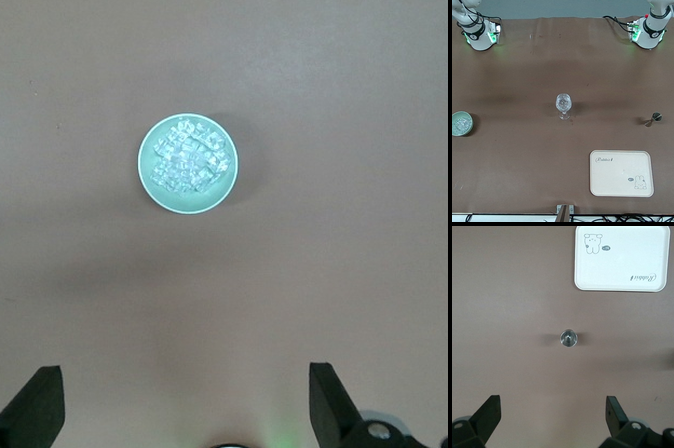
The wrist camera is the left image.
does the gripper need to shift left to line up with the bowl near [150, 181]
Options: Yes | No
Yes

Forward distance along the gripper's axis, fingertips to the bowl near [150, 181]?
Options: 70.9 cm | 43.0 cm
43.0 cm

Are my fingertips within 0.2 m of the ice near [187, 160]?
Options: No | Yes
No

